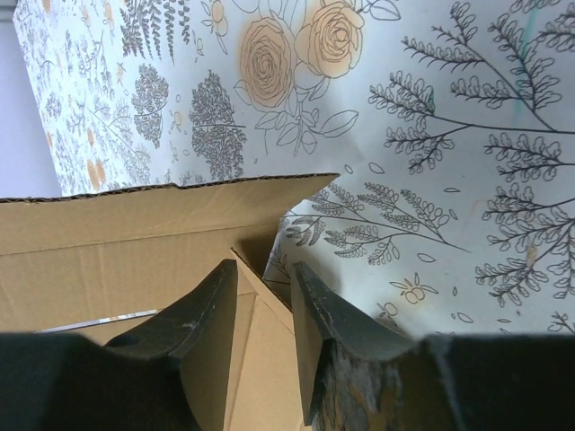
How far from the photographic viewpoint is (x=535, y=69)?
0.102 metres

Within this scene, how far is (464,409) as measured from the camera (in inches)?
1.20

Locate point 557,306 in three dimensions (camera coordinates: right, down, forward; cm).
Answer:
(7.6, 2.6, 11.3)

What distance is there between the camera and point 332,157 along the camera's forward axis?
16.1cm

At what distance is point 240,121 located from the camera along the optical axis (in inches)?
7.98

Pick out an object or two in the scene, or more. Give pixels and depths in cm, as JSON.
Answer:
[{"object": "box", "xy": [79, 251], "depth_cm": 15.6}]

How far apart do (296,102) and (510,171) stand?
0.089 metres

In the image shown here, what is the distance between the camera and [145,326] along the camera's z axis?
3.24 inches

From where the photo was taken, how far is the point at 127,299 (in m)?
0.191

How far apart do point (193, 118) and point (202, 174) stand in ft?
0.117

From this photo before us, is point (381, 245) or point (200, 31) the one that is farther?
point (200, 31)

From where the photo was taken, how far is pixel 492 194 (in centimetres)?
11.8

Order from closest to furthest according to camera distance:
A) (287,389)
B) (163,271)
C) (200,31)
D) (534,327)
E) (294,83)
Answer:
(534,327) < (294,83) < (163,271) < (200,31) < (287,389)

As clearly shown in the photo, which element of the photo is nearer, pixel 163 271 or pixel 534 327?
pixel 534 327

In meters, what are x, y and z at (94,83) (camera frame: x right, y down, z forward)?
(-0.185, -0.127, 0.362)

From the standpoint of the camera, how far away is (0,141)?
0.623m

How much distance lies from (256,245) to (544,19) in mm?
146

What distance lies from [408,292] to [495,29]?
0.300ft
